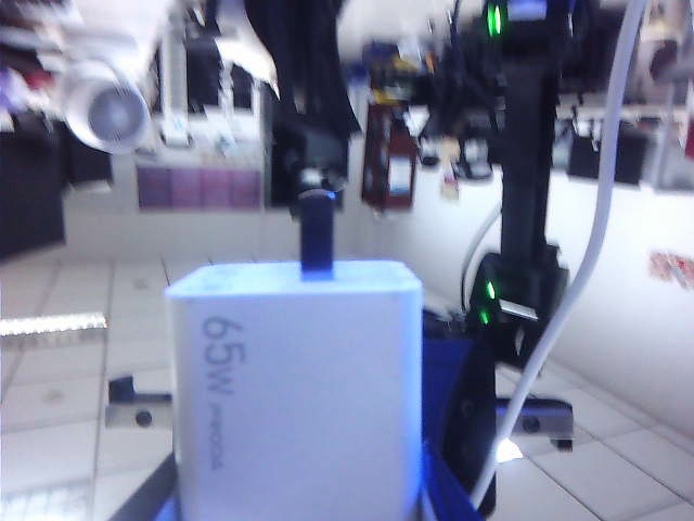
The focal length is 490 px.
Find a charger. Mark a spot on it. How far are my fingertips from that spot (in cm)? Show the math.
Where the fingertips would meet: at (307, 451), depth ≈ 9.6 cm
Charger: at (294, 391), depth ≈ 7.8 cm
Ahead = object depth - fingertip depth = 7.8 - 9.6 = -1.8 cm
Right of the fingertips ≈ 0.0 cm
Down from the fingertips ≈ -1.6 cm
Total distance = √(ahead² + right² + down²) = √((-1.8)² + 0.0² + (-1.6)²) = 2.4 cm
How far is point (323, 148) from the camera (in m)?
2.05
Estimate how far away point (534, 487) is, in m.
2.77
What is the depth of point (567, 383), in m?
3.93
